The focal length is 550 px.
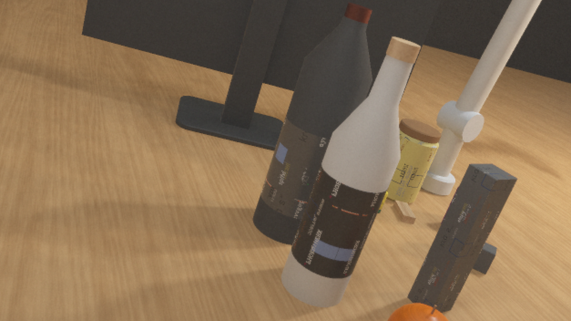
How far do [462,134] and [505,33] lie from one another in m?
0.193

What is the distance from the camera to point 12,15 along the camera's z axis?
1.293 meters

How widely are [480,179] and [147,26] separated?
0.637 m

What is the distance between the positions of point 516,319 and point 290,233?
0.317 metres

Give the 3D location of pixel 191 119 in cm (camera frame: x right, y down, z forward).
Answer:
(-17.2, -7.6, 100.1)

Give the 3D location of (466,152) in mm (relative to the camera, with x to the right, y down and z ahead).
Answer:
(462, -20, 1406)

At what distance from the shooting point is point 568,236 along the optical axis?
3.524 ft

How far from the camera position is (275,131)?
107.7 cm

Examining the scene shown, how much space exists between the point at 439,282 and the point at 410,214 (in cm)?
25.3

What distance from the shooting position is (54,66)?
1.062 meters

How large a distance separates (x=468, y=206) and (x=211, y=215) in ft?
1.059

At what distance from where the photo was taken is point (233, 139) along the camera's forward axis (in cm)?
98.9

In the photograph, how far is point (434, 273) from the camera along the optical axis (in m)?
0.662

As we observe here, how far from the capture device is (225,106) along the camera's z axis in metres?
1.018

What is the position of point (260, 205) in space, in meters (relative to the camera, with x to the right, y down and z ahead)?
(-0.034, 0.060, 0.733)

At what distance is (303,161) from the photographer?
2.224ft

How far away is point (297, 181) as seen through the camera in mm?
688
